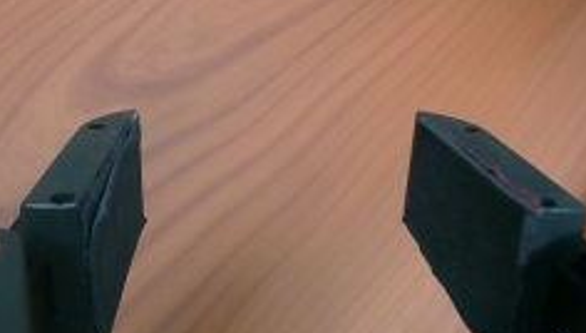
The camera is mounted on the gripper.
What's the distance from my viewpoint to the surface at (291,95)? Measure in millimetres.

184 mm

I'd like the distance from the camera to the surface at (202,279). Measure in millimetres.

159 mm

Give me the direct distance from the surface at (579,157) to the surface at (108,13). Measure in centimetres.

17.1 cm

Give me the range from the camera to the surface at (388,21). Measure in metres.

0.202 m

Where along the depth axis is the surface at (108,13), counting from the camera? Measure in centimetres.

18.1 cm

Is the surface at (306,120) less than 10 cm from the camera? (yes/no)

no

